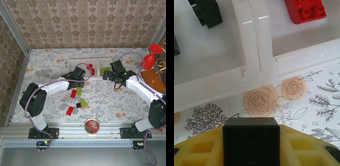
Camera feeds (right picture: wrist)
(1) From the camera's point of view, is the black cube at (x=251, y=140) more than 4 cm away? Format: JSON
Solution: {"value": true}
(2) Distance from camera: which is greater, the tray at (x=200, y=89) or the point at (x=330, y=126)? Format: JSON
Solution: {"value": "point at (x=330, y=126)"}
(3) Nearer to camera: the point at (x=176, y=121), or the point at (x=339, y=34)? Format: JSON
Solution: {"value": "point at (x=176, y=121)"}
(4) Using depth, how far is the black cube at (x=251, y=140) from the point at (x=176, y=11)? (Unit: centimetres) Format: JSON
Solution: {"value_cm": 17.5}
